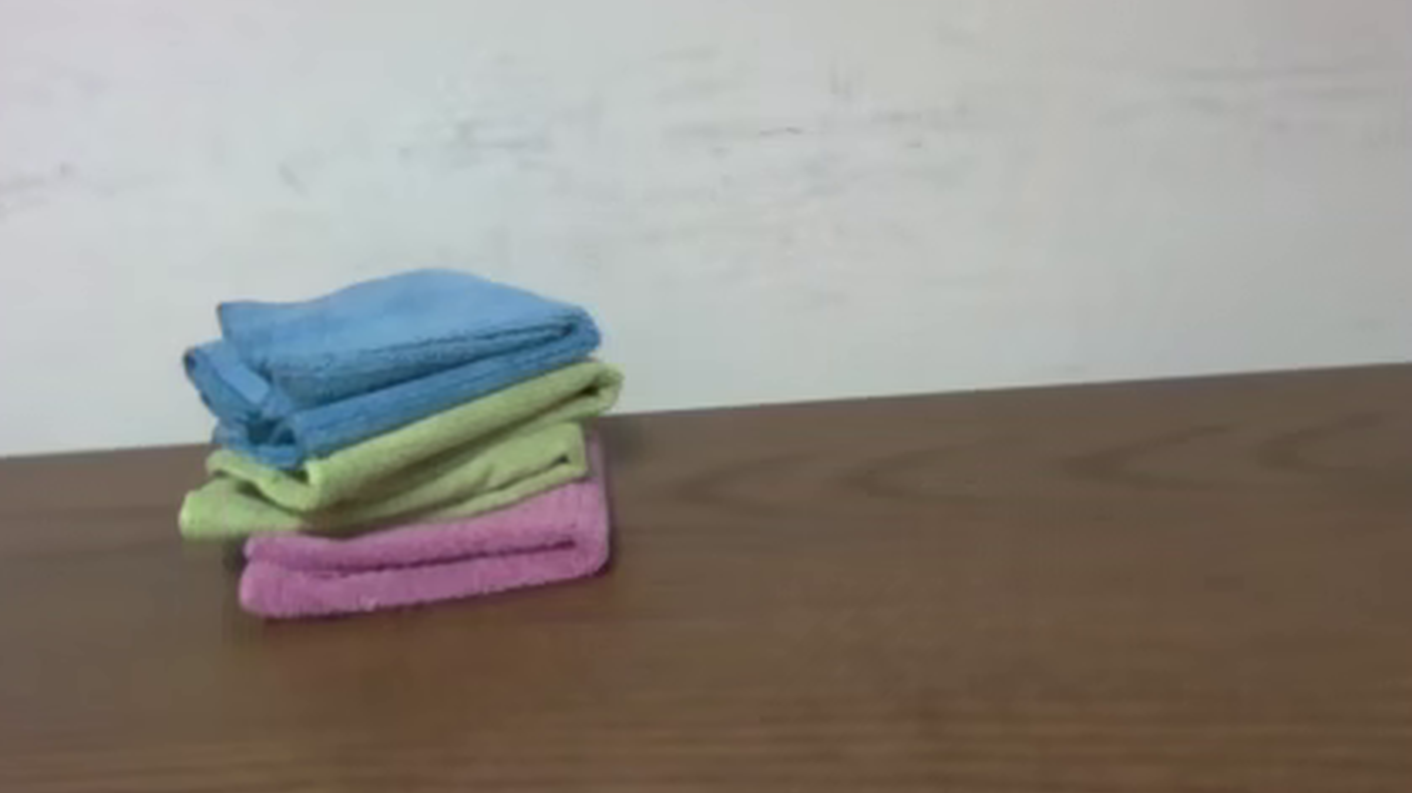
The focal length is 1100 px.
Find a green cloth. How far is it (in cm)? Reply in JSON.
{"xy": [495, 451], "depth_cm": 48.3}
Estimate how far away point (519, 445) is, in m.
0.488
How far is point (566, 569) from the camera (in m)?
0.469
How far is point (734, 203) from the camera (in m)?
0.615
